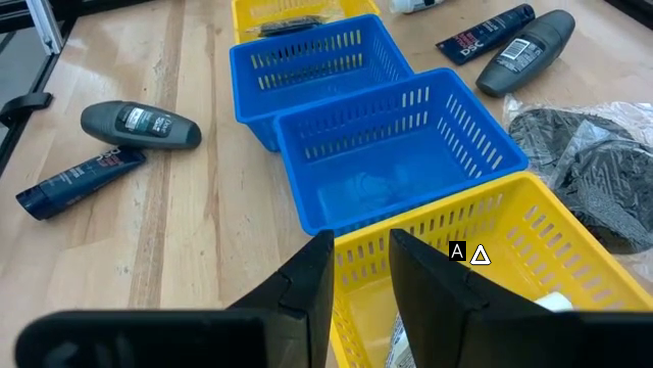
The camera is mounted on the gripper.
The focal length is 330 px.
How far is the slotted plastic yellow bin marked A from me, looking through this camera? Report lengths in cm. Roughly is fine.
24 centimeters
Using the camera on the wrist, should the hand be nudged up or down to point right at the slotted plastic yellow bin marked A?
down
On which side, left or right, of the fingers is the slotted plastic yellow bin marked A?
right
